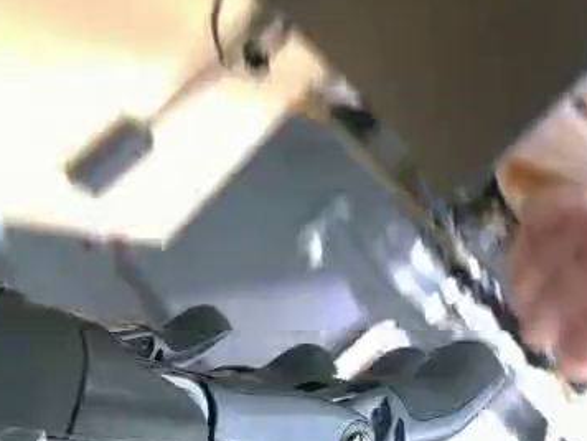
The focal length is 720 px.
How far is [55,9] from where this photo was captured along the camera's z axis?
43.0 centimetres

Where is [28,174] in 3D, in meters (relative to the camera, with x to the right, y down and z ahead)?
(-0.202, -0.036, 0.548)

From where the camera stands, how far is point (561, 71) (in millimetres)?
393

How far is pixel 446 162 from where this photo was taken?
0.413 meters

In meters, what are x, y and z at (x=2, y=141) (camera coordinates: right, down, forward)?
(-0.201, -0.055, 0.494)

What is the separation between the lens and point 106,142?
57.5 cm

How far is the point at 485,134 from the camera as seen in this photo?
405 mm

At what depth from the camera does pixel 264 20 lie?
58.3cm

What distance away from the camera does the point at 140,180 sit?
67.5 cm

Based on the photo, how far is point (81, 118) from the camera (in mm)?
539

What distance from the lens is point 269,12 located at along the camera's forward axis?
58.2 centimetres
